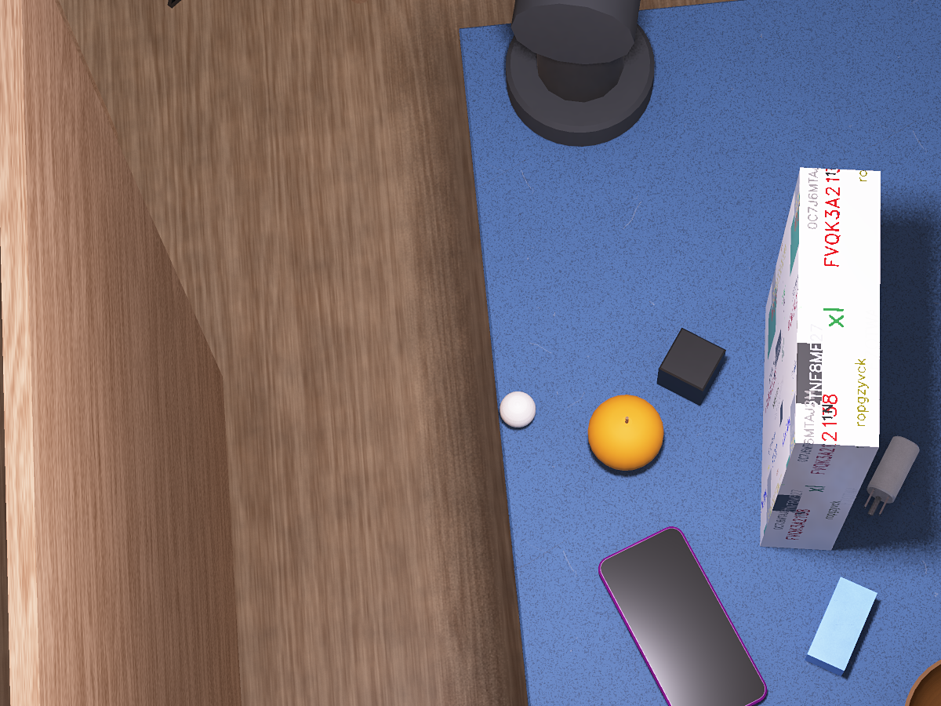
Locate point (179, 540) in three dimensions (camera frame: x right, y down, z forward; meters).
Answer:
(-0.293, 0.188, 2.197)

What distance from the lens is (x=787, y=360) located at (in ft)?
5.095

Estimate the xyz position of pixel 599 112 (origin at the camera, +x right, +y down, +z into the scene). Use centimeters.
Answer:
(10.7, -20.0, 181.5)

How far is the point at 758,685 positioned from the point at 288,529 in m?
1.047

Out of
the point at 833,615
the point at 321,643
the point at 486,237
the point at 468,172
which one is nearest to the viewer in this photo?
the point at 833,615

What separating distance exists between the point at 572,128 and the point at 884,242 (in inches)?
10.84

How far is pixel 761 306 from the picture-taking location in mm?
1789

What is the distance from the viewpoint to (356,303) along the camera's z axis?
107.10 inches

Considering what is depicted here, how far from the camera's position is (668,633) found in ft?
5.553

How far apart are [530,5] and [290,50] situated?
1.233 meters

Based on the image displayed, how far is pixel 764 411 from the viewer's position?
68.48 inches

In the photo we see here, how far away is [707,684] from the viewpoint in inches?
66.06

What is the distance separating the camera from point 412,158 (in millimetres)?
2784

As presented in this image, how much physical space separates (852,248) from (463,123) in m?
1.339

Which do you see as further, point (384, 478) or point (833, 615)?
point (384, 478)

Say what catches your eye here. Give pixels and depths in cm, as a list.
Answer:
- cube [691,366]: 173.2 cm
- charger [891,472]: 170.9 cm

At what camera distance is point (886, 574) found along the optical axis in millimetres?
1710

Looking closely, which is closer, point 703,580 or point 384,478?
point 703,580
